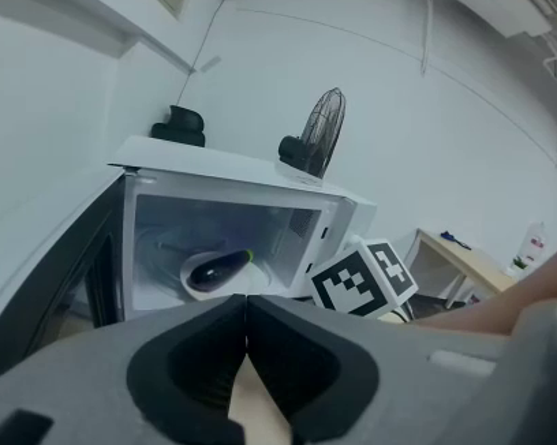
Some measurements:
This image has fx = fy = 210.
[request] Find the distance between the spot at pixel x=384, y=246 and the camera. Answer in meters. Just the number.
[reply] 0.206
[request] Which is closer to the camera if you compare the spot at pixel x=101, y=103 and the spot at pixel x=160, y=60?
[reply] spot at pixel x=101, y=103
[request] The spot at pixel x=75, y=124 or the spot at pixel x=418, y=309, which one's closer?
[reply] spot at pixel x=75, y=124
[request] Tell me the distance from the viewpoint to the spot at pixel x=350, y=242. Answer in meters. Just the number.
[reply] 0.389
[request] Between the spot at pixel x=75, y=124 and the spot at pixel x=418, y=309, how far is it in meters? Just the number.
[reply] 3.072
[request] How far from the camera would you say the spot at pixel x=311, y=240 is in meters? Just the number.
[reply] 0.384
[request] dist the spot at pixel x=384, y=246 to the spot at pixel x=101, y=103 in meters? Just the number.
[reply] 1.303
